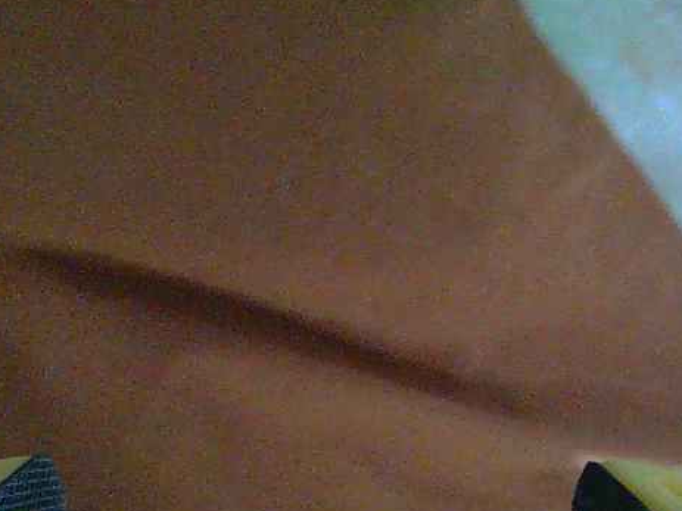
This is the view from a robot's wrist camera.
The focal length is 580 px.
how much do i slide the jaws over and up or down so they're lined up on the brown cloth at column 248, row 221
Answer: Roughly 20 mm left and 6 mm up.
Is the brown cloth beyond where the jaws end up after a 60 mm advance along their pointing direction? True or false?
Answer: True
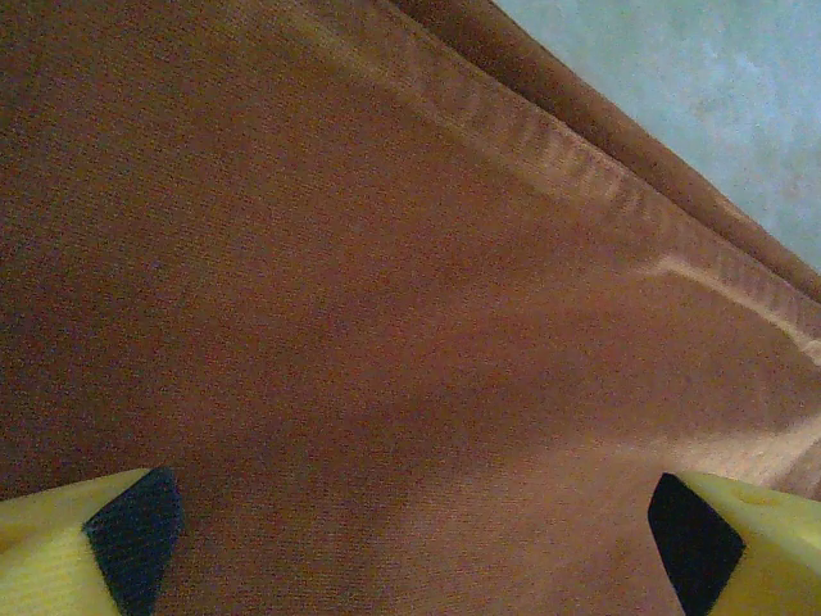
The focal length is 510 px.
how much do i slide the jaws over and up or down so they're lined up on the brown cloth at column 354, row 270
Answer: Roughly 16 mm left and 18 mm up.
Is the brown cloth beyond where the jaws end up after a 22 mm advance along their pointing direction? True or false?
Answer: True
